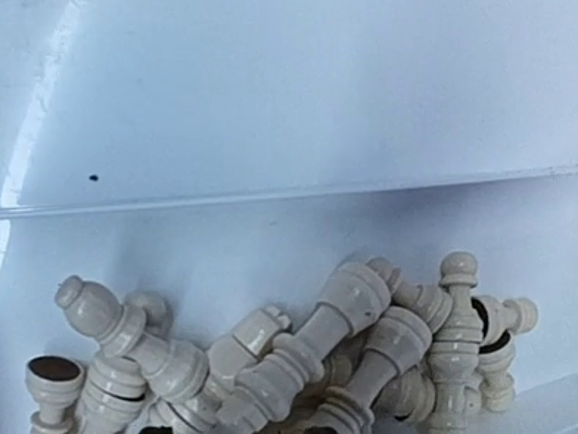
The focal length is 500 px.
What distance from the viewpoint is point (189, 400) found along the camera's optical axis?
12.4 cm

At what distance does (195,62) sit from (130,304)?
0.068m

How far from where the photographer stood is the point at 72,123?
12.7 centimetres

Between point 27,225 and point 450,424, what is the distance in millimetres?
134

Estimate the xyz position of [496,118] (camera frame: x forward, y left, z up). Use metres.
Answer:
(0.157, -0.070, 0.032)

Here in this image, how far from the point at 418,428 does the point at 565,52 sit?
0.470 feet

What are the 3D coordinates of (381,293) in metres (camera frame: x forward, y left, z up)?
(0.134, -0.025, -0.021)

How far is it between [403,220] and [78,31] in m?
0.110

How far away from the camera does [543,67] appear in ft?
0.532

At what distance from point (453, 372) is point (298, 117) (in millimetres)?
88

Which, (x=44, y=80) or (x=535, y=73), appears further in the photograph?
(x=535, y=73)

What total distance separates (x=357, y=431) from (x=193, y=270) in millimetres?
63

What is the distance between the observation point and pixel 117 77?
0.130 m

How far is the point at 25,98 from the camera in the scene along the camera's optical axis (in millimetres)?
124

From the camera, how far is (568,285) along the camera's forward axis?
16.7 cm

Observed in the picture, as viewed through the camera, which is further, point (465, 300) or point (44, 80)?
point (465, 300)

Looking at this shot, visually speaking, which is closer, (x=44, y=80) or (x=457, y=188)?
(x=44, y=80)

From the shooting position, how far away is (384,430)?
146 millimetres

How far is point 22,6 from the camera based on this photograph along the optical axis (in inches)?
4.80

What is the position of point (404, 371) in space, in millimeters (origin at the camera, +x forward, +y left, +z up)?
(135, -33, -43)

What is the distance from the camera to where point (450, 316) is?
0.144 meters
